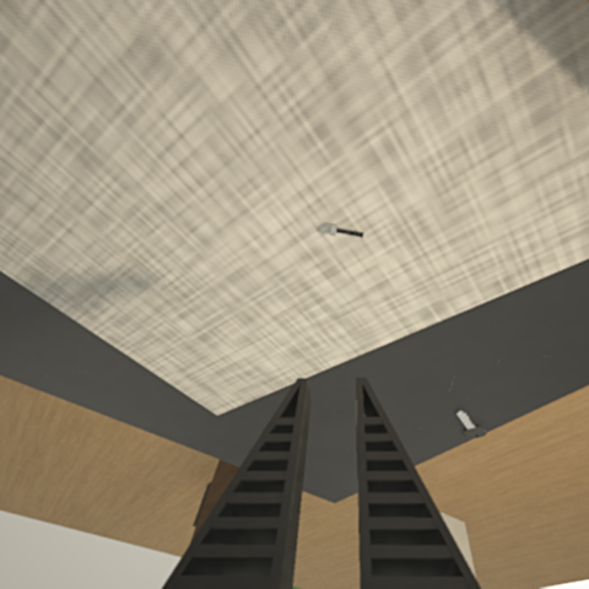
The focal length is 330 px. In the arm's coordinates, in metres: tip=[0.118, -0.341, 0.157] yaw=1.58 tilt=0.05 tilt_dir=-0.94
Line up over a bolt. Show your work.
Bolt: at (345, 231)
Going straight down, the gripper lands at: (346, 245)
Error right in the image ≈ 0.000 m
Error up in the image ≈ 0.013 m
Image right, in the arm's axes = (cos(yaw), sin(yaw)) = (cos(1.58), sin(1.58)) = (-0.009, 1.000)
Image up, in the arm's axes = (-sin(yaw), cos(yaw)) = (-1.000, -0.009)
Move = error right × image right + error up × image up = 0.000 × (-0.009, 1.000) + 0.013 × (-1.000, -0.009) = (-0.013, 0.000) m
Goal = tip + move = (0.118, -0.341) + (-0.013, 0.000) = (0.105, -0.341) m
Distance to move = √((-0.013)² + 0.000²) = 0.013 m
Lined up to begin with (within 0.02 m)? 0.013 < 0.02, so yes
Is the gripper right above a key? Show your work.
Key: at (470, 427)
Going straight down, the gripper lands at: (346, 245)
Error right in the image ≈ 0.125 m
Error up in the image ≈ -0.210 m
Image right, in the arm's axes = (cos(yaw), sin(yaw)) = (cos(1.58), sin(1.58)) = (-0.009, 1.000)
Image up, in the arm's axes = (-sin(yaw), cos(yaw)) = (-1.000, -0.009)
Move = error right × image right + error up × image up = 0.125 × (-0.009, 1.000) + (-0.210) × (-1.000, -0.009) = (0.209, 0.127) m
Goal = tip + move = (0.118, -0.341) + (0.209, 0.127) = (0.327, -0.214) m
Distance to move = √(0.209² + 0.127²) = 0.245 m
Lined up (within 0.02 m)? 0.245 ≥ 0.02, so no
